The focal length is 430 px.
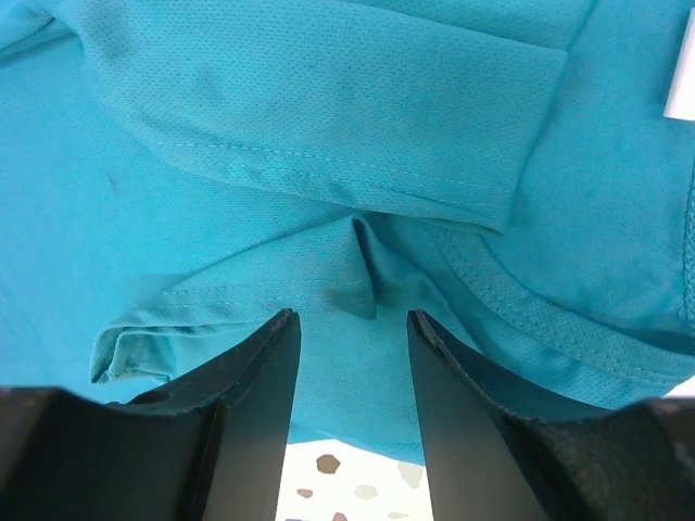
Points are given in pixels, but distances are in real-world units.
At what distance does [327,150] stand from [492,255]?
68 millimetres

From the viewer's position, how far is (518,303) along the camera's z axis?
0.496 ft

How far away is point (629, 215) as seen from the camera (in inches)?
5.23

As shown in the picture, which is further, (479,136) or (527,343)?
(527,343)

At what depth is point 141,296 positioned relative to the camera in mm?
206

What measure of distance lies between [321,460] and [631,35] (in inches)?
8.52

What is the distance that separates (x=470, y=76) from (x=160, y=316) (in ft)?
0.475

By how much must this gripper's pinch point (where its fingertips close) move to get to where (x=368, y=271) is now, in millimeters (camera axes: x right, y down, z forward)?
(6, -16, 7)

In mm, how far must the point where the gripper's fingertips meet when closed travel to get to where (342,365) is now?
38

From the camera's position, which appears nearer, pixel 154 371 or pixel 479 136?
pixel 479 136

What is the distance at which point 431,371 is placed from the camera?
106 millimetres

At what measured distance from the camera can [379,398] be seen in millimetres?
182

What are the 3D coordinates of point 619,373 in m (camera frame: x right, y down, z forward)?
(0.087, 0.035, 0.140)

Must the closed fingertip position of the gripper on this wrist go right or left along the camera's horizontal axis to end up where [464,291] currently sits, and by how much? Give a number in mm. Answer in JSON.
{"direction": "right", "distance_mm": 41}

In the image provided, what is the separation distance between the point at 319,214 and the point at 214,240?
2.00 inches

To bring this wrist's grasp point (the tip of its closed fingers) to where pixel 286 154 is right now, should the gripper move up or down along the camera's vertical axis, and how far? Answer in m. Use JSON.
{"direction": "up", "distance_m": 0.057}

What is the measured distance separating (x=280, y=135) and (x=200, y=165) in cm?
3.2

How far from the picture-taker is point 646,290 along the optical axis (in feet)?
0.456

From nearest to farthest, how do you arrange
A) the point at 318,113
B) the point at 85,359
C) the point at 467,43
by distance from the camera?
the point at 467,43 → the point at 318,113 → the point at 85,359

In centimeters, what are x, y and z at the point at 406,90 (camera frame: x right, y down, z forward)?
(1.5, -5.2, 12.5)

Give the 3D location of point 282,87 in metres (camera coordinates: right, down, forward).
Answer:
(-0.023, -0.056, 0.133)

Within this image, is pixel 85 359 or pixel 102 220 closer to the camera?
pixel 102 220

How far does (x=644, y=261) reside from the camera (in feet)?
0.447

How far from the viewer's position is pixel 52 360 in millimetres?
248

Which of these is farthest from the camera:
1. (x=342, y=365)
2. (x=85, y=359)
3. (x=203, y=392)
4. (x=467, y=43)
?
(x=85, y=359)

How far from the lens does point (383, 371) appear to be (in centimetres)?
17.8

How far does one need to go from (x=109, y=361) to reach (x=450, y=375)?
15.7 centimetres
